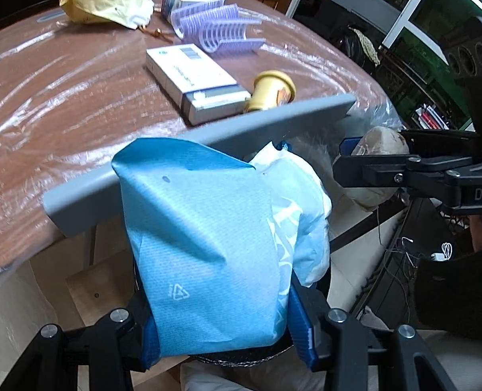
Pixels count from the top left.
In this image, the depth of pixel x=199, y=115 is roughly 153 mm.
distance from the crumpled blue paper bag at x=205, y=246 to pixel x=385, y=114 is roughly 396 mm
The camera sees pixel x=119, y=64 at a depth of 178 mm.
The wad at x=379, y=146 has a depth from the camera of 126 mm.
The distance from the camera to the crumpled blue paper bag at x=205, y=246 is 64 mm.
